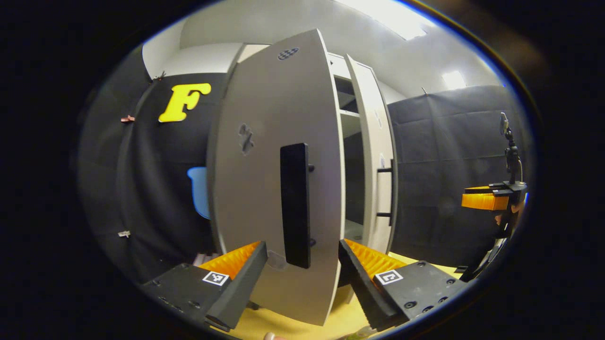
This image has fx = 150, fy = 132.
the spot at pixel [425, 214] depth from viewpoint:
32 in
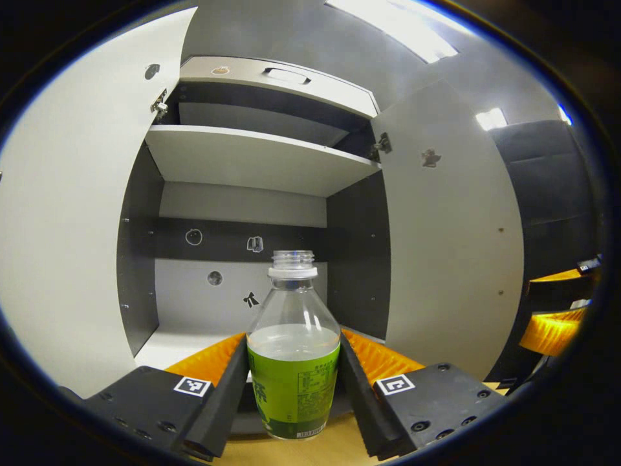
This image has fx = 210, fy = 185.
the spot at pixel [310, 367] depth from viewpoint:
4 in
